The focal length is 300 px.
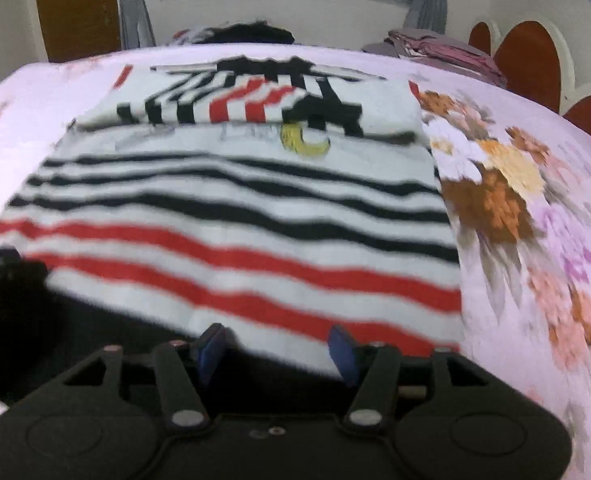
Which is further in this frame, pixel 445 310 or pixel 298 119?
pixel 298 119

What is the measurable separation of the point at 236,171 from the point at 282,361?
15.8 centimetres

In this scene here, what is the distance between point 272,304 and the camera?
0.553 feet

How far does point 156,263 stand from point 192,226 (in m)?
0.038

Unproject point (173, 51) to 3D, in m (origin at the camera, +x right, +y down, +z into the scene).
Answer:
(-0.254, -0.413, 0.522)

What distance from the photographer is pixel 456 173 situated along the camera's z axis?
0.278 m

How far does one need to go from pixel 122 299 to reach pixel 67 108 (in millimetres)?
441

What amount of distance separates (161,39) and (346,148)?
205.8 cm

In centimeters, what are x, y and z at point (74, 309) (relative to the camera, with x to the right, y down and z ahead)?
(-13.7, 4.1, 14.7)

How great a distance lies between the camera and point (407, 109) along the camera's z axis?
34.0cm

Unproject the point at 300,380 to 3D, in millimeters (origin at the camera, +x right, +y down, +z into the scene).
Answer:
(3, 70, 140)

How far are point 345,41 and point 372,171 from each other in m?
1.794

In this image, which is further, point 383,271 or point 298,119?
point 298,119

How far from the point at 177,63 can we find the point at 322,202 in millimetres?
450

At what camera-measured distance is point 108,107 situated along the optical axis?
0.313 metres

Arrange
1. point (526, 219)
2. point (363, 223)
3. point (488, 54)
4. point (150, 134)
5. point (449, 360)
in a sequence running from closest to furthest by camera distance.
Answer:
1. point (449, 360)
2. point (363, 223)
3. point (526, 219)
4. point (150, 134)
5. point (488, 54)

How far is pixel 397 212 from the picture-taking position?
0.224 metres

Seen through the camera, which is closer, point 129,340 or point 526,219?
point 129,340

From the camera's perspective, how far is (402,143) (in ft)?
0.952

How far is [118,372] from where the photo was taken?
0.220 ft

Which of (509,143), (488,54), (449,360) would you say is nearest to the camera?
(449,360)

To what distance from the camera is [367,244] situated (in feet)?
0.657

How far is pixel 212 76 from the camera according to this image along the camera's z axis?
359 mm
